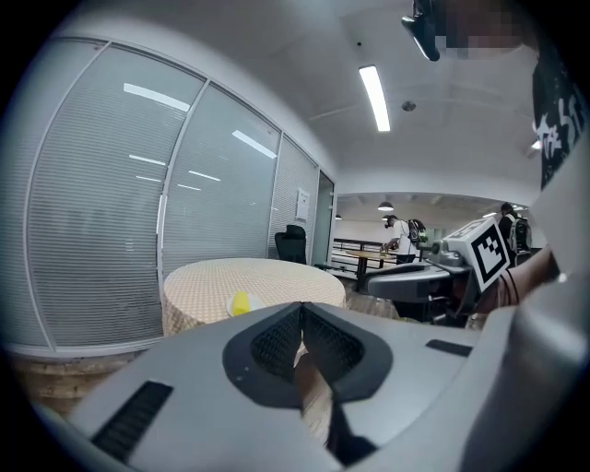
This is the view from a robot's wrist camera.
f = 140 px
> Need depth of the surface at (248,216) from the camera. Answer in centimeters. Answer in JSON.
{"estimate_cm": 139.2}
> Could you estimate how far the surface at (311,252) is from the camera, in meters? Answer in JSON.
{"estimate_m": 2.481}
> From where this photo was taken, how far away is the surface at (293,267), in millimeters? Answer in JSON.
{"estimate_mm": 1063}
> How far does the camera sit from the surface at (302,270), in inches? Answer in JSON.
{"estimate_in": 39.5}
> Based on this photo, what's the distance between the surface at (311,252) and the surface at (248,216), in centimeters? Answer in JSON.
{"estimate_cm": 141.9}
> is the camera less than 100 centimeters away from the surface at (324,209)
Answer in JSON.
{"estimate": false}
